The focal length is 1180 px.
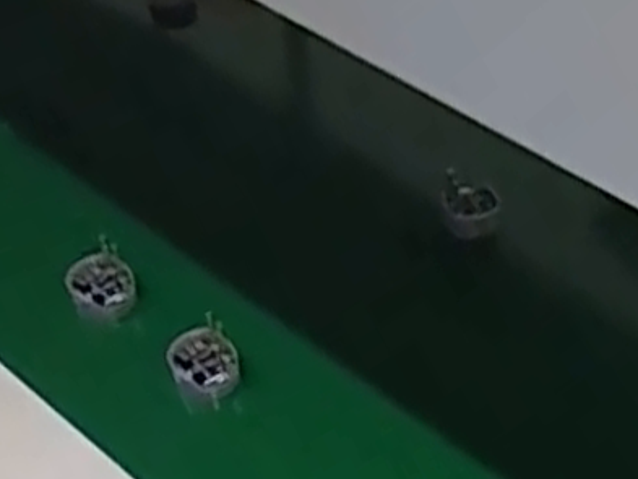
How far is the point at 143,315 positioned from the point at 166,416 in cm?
5.3

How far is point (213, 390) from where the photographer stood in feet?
1.591

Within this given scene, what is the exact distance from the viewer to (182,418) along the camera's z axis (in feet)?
1.571

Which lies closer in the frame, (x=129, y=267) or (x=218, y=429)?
(x=218, y=429)

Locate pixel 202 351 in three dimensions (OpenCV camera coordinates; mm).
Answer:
(-47, 46, 492)

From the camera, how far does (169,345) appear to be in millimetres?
494

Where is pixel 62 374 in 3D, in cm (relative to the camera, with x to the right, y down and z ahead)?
(-10.4, 5.5, 49.6)

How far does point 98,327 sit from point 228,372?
0.062 m

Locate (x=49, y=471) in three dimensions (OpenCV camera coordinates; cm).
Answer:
(-10.1, 8.8, 45.7)

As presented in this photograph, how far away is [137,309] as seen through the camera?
51.9cm

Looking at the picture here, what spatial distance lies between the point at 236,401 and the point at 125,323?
0.063 metres

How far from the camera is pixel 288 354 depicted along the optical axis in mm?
498

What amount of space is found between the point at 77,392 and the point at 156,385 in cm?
3.2

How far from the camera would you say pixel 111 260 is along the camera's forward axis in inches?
20.80

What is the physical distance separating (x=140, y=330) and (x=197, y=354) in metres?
0.031

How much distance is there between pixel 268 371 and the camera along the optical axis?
493 mm

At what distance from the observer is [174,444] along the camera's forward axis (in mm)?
469

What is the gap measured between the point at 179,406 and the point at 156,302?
57 mm

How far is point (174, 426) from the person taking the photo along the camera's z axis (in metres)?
0.475
